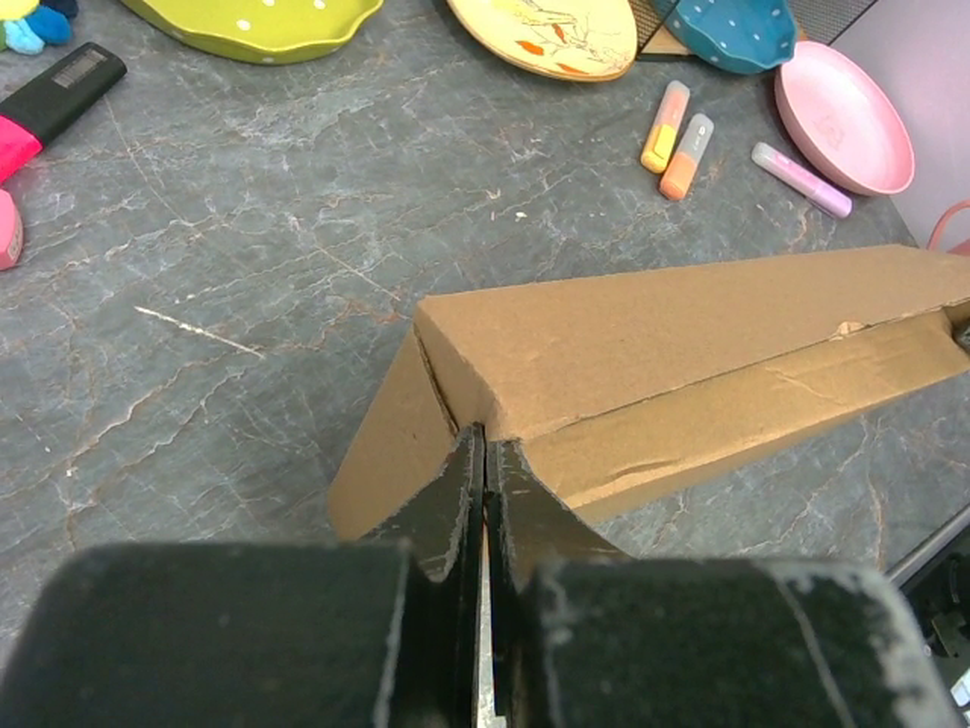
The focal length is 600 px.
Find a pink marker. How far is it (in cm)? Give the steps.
Pixel: (766, 155)
Edge pixels: (753, 148), (849, 212)
Span in the image = √((849 - 753)² + (212 - 148)²) = 115 px
True span ≈ 11.8 cm
Distance = focal length × true span / span in the image = 600 × 11.8 / 115 = 61.6 cm
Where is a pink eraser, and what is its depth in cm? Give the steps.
Pixel: (11, 228)
Edge pixels: (11, 197), (11, 266)
Span in the image = 266 - 197 = 69 px
True span ≈ 3.2 cm
Distance = focal length × true span / span in the image = 600 × 3.2 / 69 = 27.8 cm
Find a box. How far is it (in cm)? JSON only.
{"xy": [638, 385], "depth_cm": 15.4}
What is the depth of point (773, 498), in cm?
43.8
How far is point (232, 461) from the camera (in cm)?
29.7
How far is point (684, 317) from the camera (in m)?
0.189
